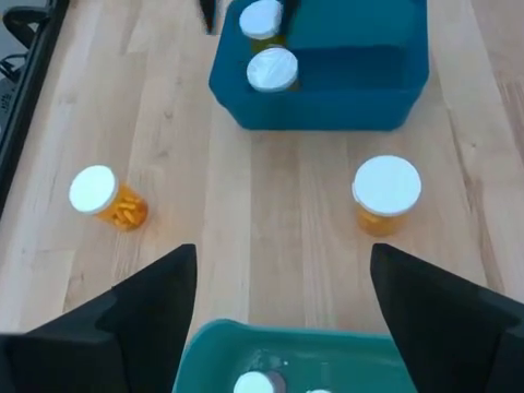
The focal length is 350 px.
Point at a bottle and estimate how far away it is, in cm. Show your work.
Location: (388, 179)
Edge pixels: (355, 176), (409, 210)
Size in pixels = sqrt((409 - 355)^2 + (210 - 176)^2) = 64 px
Physical size ≈ 4.3 cm
Depth = focal length * physical size / size in pixels = 350 * 4.3 / 64 = 23.5 cm
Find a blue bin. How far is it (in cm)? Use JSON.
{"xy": [364, 72], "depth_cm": 36.3}
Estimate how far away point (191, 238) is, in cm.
33.8
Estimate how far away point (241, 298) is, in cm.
30.4
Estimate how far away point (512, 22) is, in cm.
34.6
